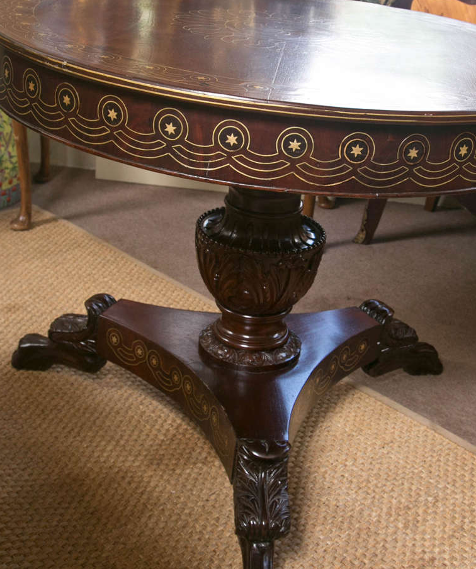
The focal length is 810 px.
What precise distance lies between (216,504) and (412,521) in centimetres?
35

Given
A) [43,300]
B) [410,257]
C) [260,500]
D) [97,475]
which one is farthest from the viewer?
[410,257]

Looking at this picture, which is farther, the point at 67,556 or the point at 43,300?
the point at 43,300

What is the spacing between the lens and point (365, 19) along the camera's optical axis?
1.60 metres

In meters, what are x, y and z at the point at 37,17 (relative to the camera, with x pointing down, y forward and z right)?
(-0.41, 1.28, -0.31)

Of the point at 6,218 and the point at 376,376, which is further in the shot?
the point at 6,218

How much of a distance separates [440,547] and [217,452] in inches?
16.4

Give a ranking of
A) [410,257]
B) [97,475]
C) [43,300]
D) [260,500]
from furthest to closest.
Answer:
[410,257], [43,300], [97,475], [260,500]

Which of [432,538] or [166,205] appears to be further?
[166,205]

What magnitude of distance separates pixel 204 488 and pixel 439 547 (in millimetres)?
424

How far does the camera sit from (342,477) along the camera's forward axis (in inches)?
59.4

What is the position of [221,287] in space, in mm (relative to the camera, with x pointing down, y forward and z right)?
(5, 1498, -29)

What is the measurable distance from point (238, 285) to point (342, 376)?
36 centimetres

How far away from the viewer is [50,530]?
1.33m

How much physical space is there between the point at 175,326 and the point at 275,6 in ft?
2.25

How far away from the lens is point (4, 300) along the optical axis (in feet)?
6.70

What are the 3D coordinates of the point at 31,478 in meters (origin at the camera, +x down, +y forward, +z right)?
(0.34, 1.44, -0.36)

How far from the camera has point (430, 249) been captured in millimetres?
2600

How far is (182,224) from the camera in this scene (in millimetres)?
2606

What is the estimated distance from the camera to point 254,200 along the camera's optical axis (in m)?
1.42

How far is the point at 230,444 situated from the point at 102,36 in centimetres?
68

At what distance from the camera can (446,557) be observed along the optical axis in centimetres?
133

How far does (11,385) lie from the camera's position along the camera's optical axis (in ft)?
5.60
